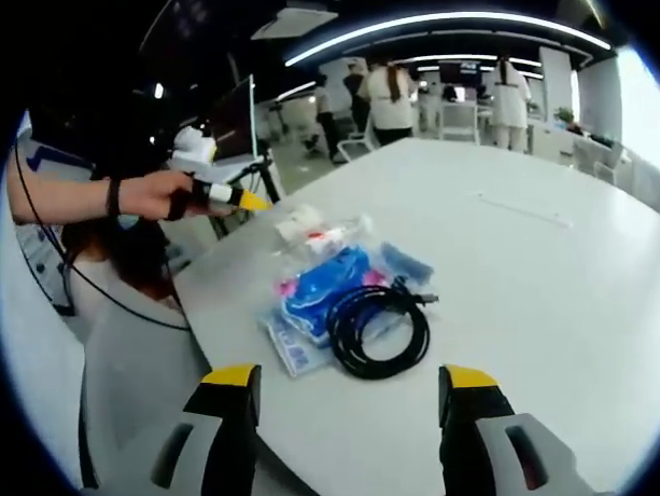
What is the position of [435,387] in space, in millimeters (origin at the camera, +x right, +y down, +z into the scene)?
(100, 134, 172)

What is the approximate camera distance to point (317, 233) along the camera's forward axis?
13.67 inches

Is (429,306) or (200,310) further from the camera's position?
(200,310)

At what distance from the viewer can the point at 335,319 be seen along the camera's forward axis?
0.245 meters

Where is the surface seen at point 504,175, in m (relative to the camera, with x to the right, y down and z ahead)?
(0.509, -0.224, 0.504)

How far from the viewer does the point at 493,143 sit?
2.046 metres

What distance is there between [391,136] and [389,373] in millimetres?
2275

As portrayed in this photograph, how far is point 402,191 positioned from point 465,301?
351 mm

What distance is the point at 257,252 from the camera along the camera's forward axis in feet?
1.489

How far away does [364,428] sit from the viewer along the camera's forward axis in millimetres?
159

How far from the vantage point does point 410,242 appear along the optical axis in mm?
363

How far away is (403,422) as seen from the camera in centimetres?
15.4

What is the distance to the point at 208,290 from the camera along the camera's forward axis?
39.4 centimetres

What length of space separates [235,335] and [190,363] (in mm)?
93

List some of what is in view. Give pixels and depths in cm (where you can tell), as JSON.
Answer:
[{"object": "cable", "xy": [379, 328]}, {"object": "blue packet", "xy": [318, 290], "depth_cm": 28.5}, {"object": "bottle", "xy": [336, 234], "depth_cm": 34.5}]

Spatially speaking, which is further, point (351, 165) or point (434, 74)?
point (434, 74)

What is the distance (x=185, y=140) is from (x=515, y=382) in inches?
20.39

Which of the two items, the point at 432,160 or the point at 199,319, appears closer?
the point at 199,319
